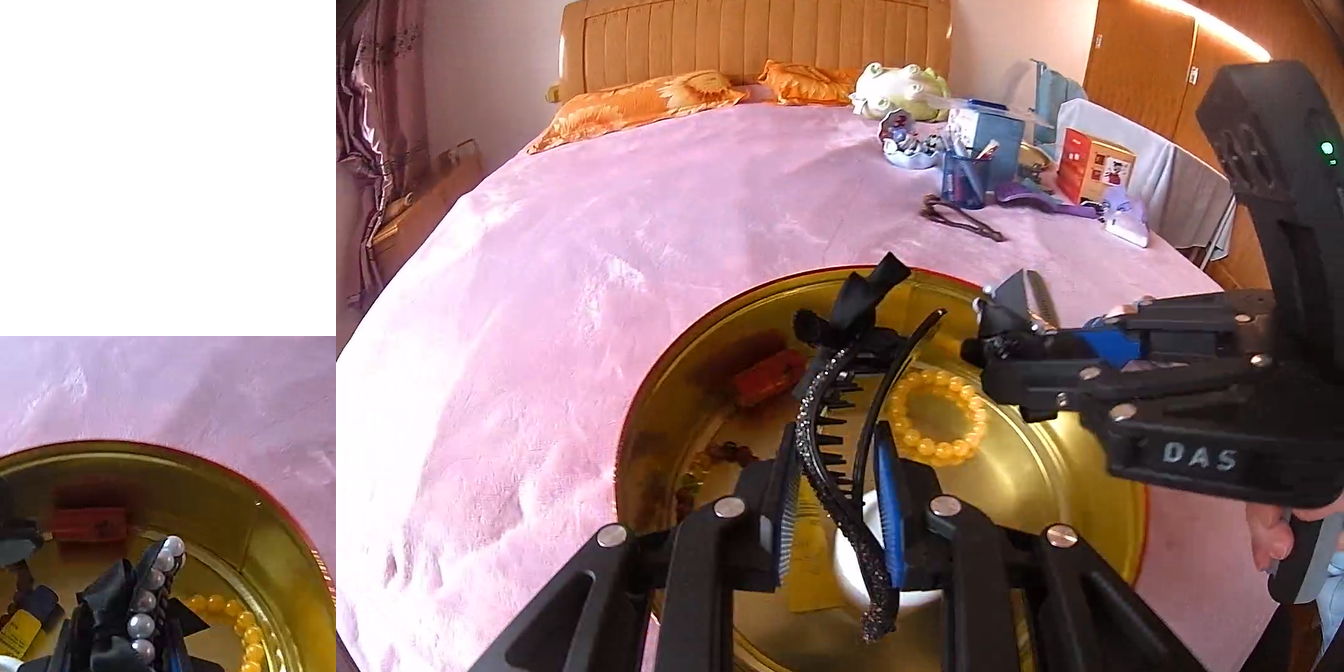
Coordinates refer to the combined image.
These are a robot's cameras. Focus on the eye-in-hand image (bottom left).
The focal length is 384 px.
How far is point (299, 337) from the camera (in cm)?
48.5
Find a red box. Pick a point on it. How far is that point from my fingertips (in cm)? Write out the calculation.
Where the fingertips would meet: at (126, 640), depth ≈ 12.9 cm
Red box: at (89, 522), depth ≈ 27.6 cm
Forward = object depth - fingertip depth = 27.6 - 12.9 = 14.7 cm
Right of the fingertips ≈ -2.6 cm
Down from the fingertips ≈ -4.5 cm
Total distance = √(forward² + right² + down²) = √(14.7² + (-2.6)² + (-4.5)²) = 15.6 cm
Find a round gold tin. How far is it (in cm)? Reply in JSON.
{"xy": [301, 619], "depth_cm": 19.2}
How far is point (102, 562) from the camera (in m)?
0.282
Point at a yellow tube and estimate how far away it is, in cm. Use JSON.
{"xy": [20, 631], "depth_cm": 23.7}
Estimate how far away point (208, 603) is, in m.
0.240
